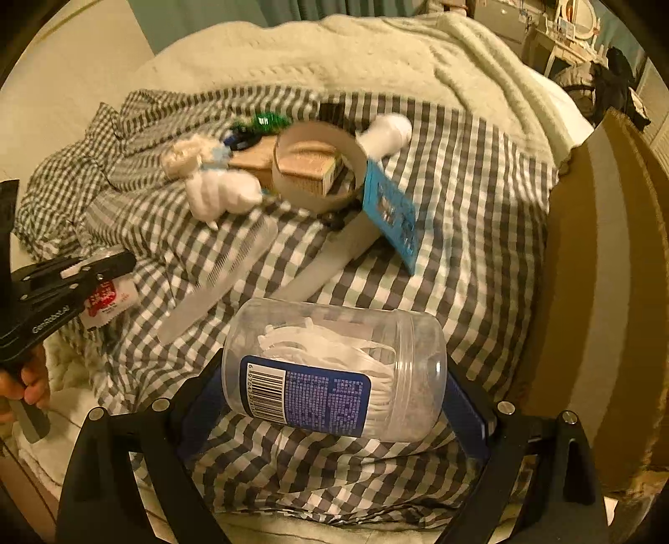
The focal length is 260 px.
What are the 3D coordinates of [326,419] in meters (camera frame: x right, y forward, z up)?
(-0.003, 0.089, -0.053)

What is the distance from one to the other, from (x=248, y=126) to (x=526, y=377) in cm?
35.3

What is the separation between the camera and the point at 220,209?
7.69 inches

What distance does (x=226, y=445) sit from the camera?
0.151 meters

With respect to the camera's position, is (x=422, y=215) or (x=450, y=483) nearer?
(x=450, y=483)

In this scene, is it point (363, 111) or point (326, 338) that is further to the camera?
point (363, 111)

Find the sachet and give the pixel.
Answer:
[110, 298]

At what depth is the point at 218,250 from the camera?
210 mm

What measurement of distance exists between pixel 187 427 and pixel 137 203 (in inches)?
12.10

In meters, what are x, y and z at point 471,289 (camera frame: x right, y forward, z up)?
(0.103, 0.174, -0.006)

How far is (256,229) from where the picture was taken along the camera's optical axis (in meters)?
0.207

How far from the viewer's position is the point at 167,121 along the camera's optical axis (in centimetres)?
35.6

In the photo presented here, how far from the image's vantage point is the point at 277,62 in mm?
314

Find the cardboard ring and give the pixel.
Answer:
(318, 168)

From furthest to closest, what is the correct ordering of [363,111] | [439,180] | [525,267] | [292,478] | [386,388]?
[363,111], [439,180], [525,267], [292,478], [386,388]

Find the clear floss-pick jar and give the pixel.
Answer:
(335, 368)

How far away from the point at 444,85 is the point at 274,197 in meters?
0.306

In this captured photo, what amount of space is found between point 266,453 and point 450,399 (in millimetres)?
140

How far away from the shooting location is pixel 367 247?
186 mm

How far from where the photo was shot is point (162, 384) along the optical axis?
0.591 feet
